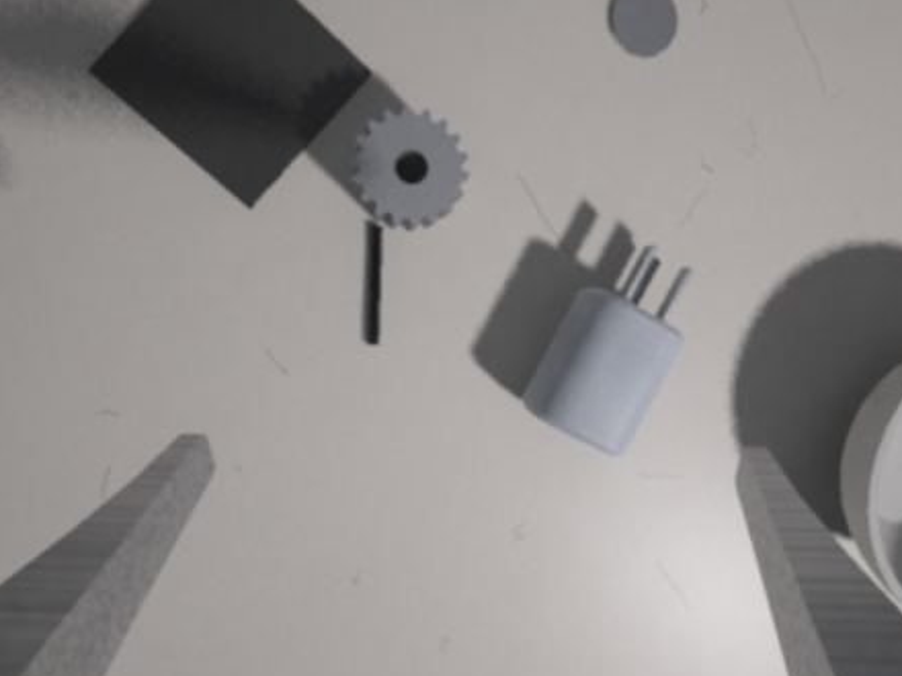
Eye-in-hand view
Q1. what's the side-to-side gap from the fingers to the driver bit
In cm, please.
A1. left 4

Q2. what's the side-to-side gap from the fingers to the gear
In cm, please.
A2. left 2

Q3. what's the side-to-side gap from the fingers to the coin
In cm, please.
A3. right 4

